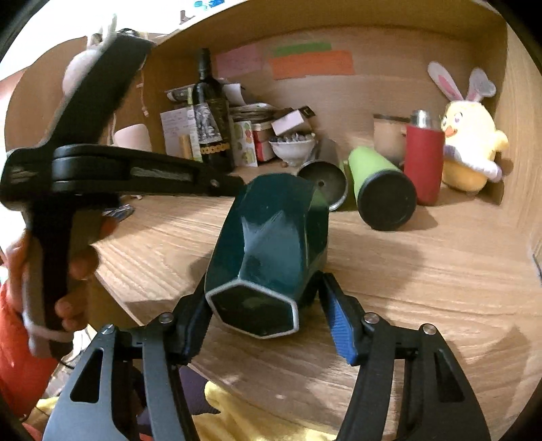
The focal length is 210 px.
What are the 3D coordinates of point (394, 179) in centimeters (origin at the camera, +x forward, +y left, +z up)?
(16.9, -12.1, 4.4)

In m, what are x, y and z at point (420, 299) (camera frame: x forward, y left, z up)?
(0.115, -0.113, -0.055)

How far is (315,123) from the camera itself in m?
0.466

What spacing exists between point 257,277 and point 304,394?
7.0 cm

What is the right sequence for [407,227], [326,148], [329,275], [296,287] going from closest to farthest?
1. [296,287]
2. [329,275]
3. [407,227]
4. [326,148]

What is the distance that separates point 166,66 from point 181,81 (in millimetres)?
75

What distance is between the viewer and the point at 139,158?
0.072 meters

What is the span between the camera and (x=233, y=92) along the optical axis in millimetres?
394

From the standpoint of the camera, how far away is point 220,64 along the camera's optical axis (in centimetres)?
47.9

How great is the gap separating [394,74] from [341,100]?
15.3 centimetres

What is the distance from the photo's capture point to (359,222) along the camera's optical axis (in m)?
0.218

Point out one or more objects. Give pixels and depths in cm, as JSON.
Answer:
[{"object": "cup", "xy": [274, 244], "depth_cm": 9.2}, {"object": "black flask", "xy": [322, 180], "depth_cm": 23.9}]

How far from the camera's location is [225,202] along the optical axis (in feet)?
1.006

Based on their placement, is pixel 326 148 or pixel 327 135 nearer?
pixel 326 148

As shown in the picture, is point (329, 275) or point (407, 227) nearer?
point (329, 275)

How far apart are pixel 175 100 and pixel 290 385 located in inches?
24.20

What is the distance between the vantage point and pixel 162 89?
1.399 feet

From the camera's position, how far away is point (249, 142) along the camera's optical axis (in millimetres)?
449
